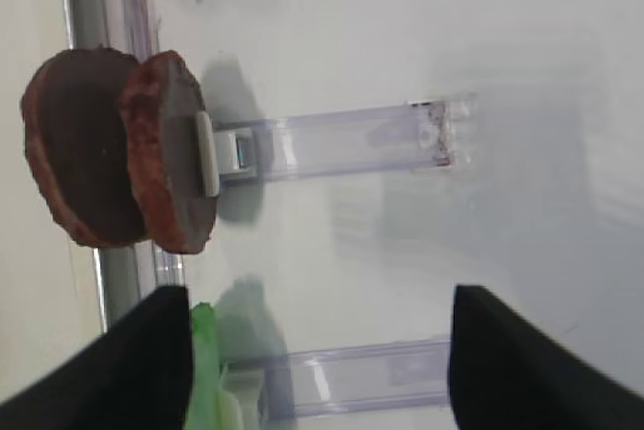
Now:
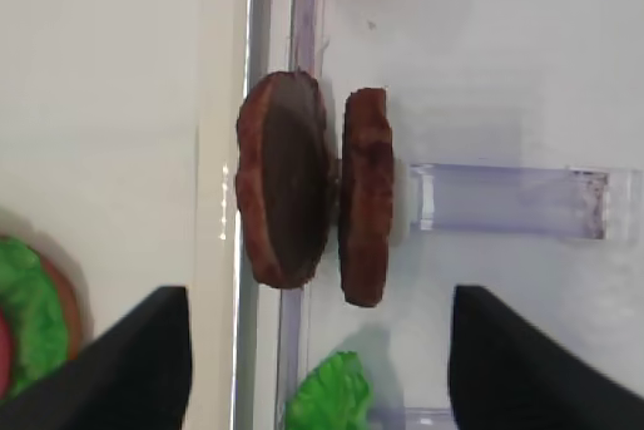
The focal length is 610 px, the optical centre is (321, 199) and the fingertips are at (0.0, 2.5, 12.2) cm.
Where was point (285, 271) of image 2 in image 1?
[95, 230]
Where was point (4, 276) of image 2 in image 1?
out of view
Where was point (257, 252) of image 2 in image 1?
[59, 215]
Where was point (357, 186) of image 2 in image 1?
[127, 139]
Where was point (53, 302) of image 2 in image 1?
out of view
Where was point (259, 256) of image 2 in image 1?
[63, 218]
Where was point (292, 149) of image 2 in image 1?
[93, 120]
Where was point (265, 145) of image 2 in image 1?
[45, 116]
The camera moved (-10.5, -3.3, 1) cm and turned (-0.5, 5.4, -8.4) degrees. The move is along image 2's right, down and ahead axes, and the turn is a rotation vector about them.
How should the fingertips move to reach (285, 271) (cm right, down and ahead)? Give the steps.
In image 1: (95, 230)
Lens distortion: small
Without the rotation = (95, 230) rotated by (0.5, -5.4, 8.4) degrees = (25, 187)
Disparity in x = 25 - 285 = -260 px
Pixels from centre = 25 - 321 = -296 px
Depth = (focal length * move right - pixels from centre * move ahead) / disparity = (610 * (-10.5) - (-296) * 1) / (-260) = (-6405 - (-296)) / (-260) = -6109 / (-260) = 23.5 cm
Right of the camera = (x - centre x) * depth / focal length = (285 - 321) * 23.5 / 610 = -1.4 cm
Down from the camera = (y - centre y) * depth / focal length = (271 - 199) * 23.5 / 610 = 2.8 cm
From the fingertips = (right, down, depth) - fingertips = (-1.4, 2.8, 23.5) - (0.0, 2.5, 12.2) = (-1.4, 0.3, 11.3) cm
Would closing now pinch that exact spot? no
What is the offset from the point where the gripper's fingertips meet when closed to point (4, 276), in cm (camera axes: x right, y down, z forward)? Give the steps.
In image 1: out of view, so can't triangulate
Depth by eye ≈ 28.5 cm
Right of the camera = (x - centre x) * depth / focal length = (4 - 321) * 28.5 / 610 = -14.8 cm
Down from the camera = (y - centre y) * depth / focal length = (276 - 199) * 28.5 / 610 = 3.6 cm
From the fingertips = (right, down, depth) - fingertips = (-14.8, 3.6, 28.5) - (0.0, 2.5, 12.2) = (-14.8, 1.1, 16.3) cm
Would closing now pinch that exact spot? no
